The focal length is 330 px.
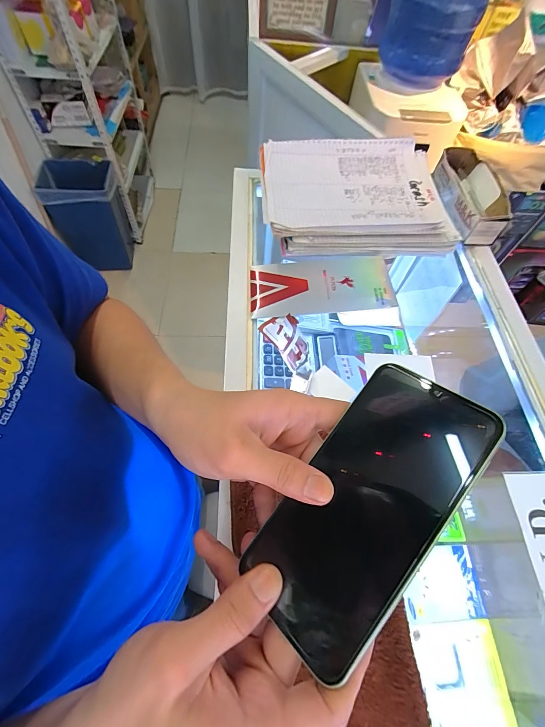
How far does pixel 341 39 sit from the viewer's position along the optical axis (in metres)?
1.262

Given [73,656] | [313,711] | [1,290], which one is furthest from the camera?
[73,656]

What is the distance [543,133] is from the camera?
50.61 inches

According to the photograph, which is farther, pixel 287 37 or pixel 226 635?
pixel 287 37

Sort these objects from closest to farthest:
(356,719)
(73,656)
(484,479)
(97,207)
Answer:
(356,719)
(73,656)
(484,479)
(97,207)

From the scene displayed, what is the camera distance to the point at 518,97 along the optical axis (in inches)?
47.77

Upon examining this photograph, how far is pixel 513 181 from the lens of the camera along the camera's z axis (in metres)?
1.303

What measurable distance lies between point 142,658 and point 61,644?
6.11 inches

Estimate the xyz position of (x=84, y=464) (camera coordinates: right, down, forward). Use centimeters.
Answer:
(-14.5, 7.8, 25.6)

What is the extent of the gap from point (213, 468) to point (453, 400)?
142 millimetres

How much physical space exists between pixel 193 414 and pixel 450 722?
567mm

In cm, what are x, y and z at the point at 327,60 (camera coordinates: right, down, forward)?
(19.3, -106.9, 116.6)

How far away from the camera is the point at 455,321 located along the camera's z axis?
80.9 cm

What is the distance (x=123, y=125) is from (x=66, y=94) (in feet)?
1.923

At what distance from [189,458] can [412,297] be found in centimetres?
80.3

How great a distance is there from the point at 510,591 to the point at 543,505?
0.943 feet

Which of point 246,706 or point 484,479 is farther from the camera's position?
point 484,479

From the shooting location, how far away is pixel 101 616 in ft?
0.947

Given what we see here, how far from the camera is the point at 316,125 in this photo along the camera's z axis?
0.833m

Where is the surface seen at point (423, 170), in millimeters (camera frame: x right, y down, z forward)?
(244, -311, 535)

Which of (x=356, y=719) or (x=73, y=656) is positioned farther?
(x=73, y=656)

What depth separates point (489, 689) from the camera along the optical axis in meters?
0.461

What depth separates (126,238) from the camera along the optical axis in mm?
2000
